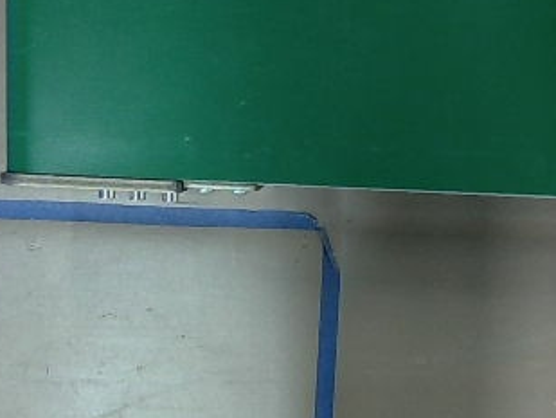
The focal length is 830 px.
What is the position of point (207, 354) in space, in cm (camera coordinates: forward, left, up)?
(44.8, 3.8, -7.9)

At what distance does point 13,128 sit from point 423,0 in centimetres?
18.6

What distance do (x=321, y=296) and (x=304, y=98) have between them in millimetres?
123

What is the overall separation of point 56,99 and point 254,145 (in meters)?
0.09

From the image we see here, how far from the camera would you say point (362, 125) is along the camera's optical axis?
36.7 cm

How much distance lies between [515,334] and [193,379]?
0.578 feet

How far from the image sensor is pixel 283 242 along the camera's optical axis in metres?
0.44

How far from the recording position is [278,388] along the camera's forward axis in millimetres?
448

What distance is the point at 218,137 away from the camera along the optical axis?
368mm

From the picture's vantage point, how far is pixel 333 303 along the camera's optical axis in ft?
1.46

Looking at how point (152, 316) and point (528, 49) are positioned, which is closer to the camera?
point (528, 49)

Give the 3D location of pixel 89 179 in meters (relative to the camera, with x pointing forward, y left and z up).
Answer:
(0.369, 0.083, 0.013)

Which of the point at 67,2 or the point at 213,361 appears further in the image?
the point at 213,361

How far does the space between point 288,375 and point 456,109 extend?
173 mm

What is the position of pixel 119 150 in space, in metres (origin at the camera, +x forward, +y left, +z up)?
(0.369, 0.069, 0.025)

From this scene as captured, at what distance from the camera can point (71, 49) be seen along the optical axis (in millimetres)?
366

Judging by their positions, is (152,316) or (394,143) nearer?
(394,143)

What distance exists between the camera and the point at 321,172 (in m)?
0.37

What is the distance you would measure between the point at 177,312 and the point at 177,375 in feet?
0.11

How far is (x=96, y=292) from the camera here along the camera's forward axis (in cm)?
44.7

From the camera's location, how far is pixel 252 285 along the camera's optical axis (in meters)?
0.44
